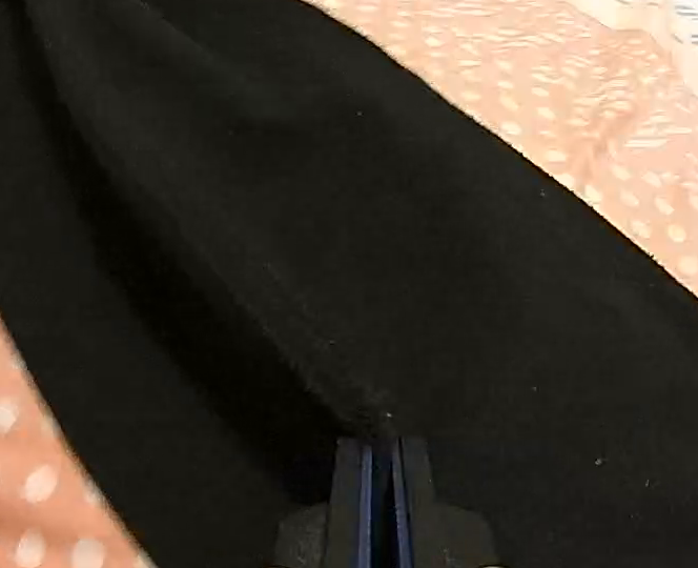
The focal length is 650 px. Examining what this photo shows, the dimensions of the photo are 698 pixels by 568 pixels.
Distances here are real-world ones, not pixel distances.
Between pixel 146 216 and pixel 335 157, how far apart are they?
0.072m

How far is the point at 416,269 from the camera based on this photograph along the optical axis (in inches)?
7.29

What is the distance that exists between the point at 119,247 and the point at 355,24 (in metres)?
0.204

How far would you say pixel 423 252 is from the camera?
18.9cm

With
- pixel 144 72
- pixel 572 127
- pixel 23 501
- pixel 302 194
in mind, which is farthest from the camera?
pixel 572 127

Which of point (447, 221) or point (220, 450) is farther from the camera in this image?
point (447, 221)

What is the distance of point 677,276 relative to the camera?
228 mm

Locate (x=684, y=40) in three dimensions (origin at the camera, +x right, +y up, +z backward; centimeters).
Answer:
(25.8, 18.9, -42.6)

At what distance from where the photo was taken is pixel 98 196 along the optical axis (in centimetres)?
18.0

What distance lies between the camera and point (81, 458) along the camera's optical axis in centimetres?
14.1

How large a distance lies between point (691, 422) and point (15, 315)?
7.50 inches

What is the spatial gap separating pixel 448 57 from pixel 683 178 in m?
0.132

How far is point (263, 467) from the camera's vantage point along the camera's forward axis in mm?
137

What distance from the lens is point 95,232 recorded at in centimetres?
17.6

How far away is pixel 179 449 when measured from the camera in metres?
0.141

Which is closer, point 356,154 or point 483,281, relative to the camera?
point 483,281

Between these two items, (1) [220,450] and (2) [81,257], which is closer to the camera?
(1) [220,450]

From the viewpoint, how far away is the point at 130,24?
24.5cm

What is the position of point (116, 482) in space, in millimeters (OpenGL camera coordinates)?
(-54, -46, -138)

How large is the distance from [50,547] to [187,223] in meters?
0.086

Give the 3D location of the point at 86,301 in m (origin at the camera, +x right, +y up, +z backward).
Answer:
(-0.070, -0.005, -0.163)

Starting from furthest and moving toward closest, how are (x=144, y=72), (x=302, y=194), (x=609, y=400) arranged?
(x=144, y=72) → (x=302, y=194) → (x=609, y=400)

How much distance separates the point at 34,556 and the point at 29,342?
5.7 cm
